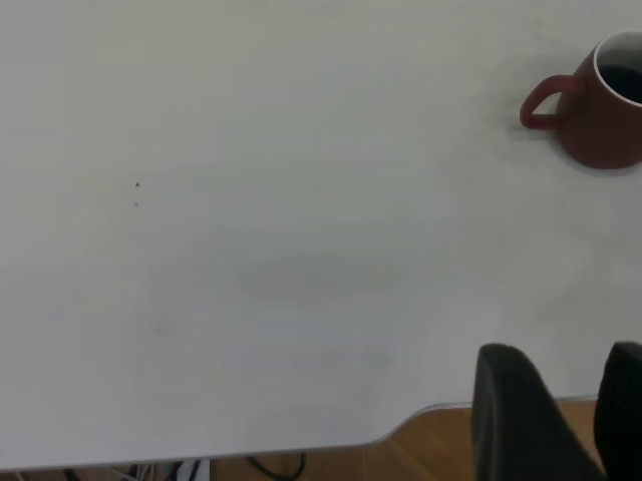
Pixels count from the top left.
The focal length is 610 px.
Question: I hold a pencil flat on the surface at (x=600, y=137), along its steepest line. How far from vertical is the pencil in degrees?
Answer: 3°

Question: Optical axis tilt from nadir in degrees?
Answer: 26°

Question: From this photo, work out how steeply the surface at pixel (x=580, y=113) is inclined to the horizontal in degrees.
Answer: 89°

